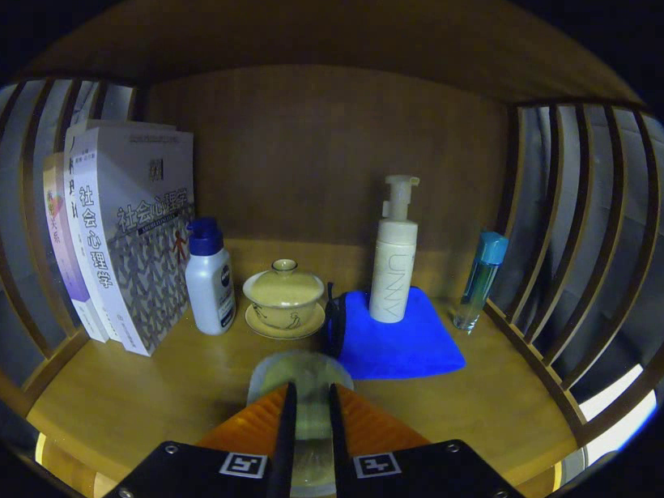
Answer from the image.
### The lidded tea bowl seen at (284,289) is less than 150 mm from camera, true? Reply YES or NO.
NO

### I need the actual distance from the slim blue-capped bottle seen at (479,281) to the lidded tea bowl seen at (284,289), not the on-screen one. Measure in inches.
approx 8.9 in

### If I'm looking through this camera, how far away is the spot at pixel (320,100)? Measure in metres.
That's 0.279 m.

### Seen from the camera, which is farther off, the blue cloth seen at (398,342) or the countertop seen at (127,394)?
The blue cloth is further away.

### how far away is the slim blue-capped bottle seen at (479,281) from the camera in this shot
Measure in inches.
Close to 11.2 in.

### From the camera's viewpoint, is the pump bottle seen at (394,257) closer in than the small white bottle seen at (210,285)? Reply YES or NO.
NO

